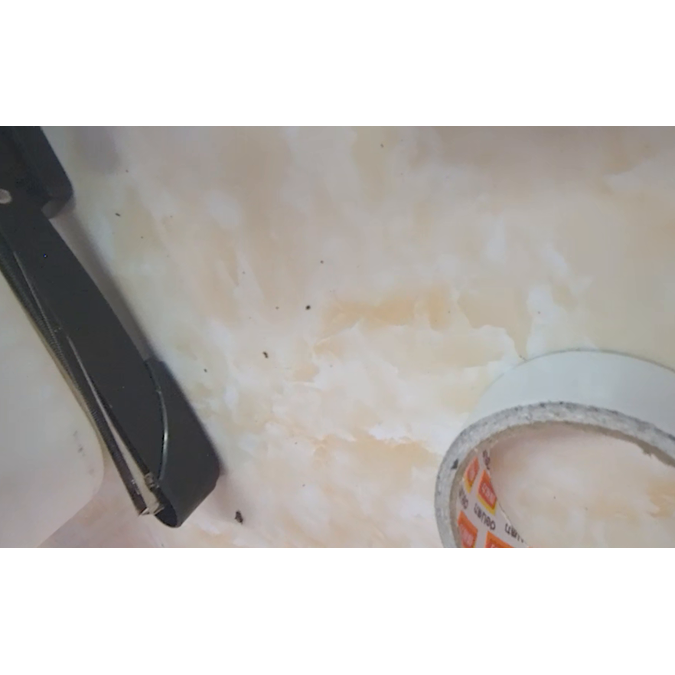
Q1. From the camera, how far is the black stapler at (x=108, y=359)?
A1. 24.2 centimeters

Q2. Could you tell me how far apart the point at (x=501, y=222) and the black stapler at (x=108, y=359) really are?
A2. 18.0 centimeters

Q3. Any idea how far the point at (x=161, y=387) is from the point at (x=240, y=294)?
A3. 7.0 centimeters

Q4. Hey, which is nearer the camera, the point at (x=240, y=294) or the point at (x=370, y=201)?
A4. The point at (x=370, y=201)

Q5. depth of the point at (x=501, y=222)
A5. 12.9 centimeters

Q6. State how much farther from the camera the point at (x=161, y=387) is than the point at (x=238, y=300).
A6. 4.4 centimeters

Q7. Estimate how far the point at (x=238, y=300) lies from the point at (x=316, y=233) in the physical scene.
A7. 5.1 centimeters

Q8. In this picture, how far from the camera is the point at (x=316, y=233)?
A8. 17.0 centimeters

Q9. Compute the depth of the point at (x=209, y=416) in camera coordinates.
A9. 25.3 centimeters

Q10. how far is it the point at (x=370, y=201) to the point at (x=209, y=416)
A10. 13.9 centimeters

